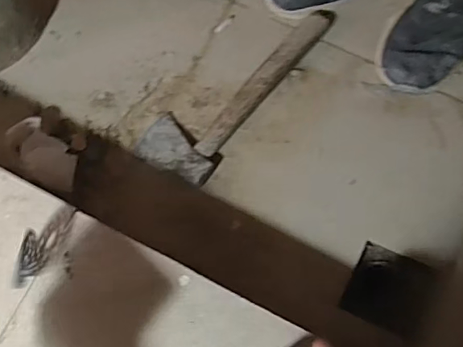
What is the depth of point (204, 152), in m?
0.68
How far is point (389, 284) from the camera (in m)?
0.63
